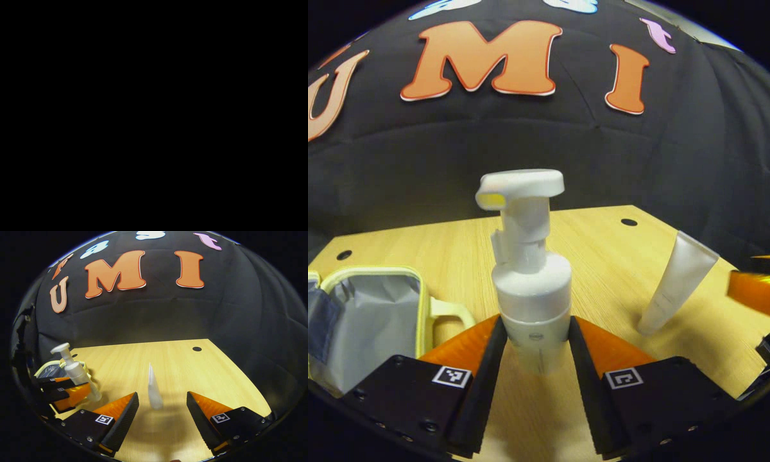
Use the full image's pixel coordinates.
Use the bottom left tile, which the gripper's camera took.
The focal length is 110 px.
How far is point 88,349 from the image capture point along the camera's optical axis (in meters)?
0.64

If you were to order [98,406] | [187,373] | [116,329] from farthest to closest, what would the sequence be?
[116,329] → [187,373] → [98,406]

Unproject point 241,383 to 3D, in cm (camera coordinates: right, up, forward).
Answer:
(32.7, -15.4, 25.6)

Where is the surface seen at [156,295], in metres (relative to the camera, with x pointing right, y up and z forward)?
(0.007, 0.310, 0.482)

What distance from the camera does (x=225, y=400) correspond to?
0.709 feet

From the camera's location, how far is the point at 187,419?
19.6 cm

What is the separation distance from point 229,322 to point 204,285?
31.8cm

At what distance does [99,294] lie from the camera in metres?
0.45

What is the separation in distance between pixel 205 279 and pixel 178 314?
309 mm

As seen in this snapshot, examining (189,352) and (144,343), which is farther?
(144,343)

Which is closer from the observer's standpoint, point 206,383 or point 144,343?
point 206,383

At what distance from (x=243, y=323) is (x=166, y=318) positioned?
1.710ft

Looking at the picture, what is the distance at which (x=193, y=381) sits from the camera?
1.077 feet

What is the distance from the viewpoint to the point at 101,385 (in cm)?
34.0

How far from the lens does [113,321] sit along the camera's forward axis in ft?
1.85

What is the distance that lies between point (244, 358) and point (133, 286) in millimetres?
893

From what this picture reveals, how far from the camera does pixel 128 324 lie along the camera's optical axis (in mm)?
578
